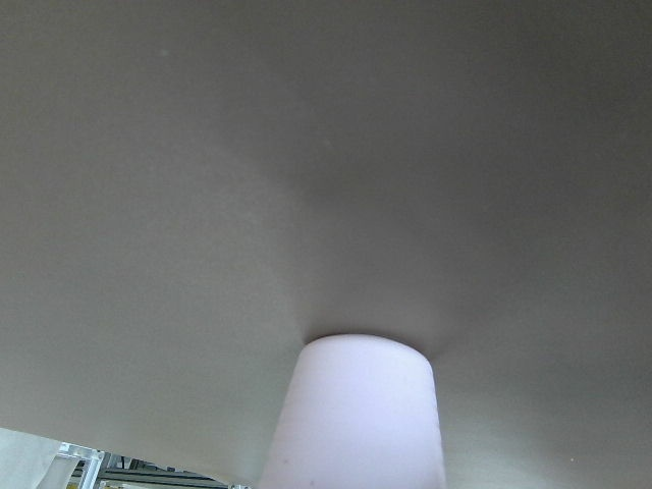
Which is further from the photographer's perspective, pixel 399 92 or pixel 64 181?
pixel 64 181

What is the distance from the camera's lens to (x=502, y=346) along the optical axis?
13.4cm

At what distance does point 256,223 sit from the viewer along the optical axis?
9.5 cm

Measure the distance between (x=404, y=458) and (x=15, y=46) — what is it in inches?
3.95

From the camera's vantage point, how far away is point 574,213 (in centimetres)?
8.4

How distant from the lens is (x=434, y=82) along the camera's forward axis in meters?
0.061

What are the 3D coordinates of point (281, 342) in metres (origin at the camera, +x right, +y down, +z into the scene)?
(-0.014, 0.031, 0.152)

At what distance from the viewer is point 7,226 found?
105mm

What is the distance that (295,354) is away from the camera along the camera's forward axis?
160 mm

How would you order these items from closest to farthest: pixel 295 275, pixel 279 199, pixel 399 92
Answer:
pixel 399 92 < pixel 279 199 < pixel 295 275

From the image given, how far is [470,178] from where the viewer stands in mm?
78

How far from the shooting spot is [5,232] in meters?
0.107

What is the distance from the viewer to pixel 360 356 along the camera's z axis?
0.117 meters

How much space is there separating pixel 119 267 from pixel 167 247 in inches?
0.80

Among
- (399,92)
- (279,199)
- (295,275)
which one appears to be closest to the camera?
(399,92)

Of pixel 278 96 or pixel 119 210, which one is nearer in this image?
pixel 278 96

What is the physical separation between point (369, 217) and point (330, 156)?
18 millimetres

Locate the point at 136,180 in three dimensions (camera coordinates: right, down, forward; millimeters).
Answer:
(-34, -12, 86)

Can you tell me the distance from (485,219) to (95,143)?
2.71 inches

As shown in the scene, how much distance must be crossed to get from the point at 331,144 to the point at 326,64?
15mm

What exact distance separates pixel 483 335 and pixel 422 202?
0.061 metres

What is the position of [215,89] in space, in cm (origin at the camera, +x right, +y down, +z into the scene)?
(-1.5, -2.2, 6.5)

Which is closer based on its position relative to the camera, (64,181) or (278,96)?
(278,96)
